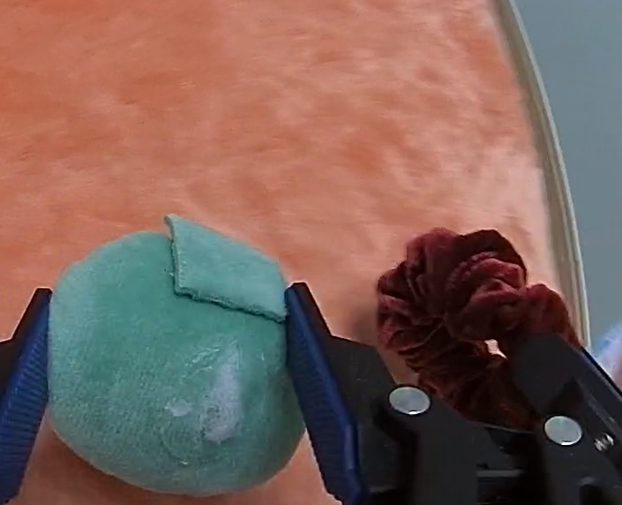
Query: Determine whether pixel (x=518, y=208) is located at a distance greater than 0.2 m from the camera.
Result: yes
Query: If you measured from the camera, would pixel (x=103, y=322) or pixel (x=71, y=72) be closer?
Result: pixel (x=103, y=322)
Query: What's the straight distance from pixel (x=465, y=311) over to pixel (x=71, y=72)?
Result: 0.167 m
